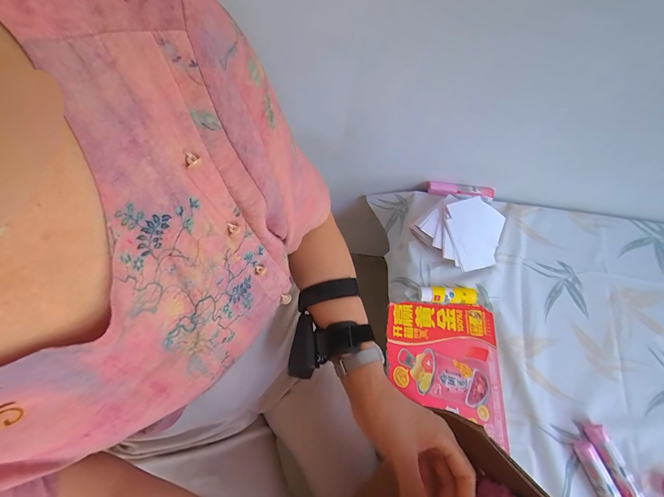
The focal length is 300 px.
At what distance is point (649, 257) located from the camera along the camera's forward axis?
626 millimetres

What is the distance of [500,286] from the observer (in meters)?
0.596

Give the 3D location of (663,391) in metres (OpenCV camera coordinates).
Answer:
(0.584, 0.252, 0.534)

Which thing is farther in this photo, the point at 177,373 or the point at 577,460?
the point at 577,460

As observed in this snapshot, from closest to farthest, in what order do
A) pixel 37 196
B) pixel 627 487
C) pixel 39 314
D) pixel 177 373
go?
pixel 37 196
pixel 39 314
pixel 177 373
pixel 627 487

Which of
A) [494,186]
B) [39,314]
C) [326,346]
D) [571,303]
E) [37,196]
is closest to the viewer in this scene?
[37,196]

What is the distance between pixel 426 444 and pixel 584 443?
384mm

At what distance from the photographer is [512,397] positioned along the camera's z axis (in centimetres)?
53.4

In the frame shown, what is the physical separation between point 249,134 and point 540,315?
630mm

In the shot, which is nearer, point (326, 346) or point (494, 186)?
point (326, 346)

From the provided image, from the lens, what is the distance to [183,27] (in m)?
0.164

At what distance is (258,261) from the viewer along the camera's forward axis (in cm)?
26.7

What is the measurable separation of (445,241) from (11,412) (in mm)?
600

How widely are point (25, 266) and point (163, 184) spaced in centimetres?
7.6

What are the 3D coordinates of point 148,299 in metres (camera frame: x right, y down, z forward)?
(-0.122, 0.034, 0.202)

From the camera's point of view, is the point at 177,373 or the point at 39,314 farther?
the point at 177,373

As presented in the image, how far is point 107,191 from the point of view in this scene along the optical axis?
0.531 feet

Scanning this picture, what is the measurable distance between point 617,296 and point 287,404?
66.5 cm

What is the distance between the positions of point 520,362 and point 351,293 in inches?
15.79

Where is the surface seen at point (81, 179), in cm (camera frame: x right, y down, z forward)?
(-12.6, -3.5, 15.3)

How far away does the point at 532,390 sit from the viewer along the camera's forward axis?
0.533 metres

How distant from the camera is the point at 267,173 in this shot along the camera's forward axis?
0.740 ft

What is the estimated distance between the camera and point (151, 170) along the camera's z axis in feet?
0.585
